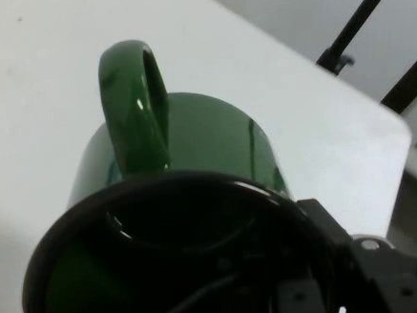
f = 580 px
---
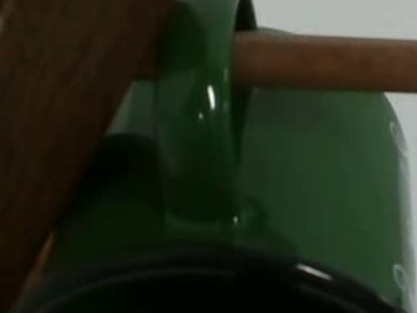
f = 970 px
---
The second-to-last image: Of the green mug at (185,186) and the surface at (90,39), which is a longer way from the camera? surface at (90,39)
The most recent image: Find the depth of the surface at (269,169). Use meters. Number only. 0.174
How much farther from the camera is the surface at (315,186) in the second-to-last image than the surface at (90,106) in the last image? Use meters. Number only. 0.354
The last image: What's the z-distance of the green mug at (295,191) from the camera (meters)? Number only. 0.173
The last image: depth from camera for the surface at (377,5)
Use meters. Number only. 0.435
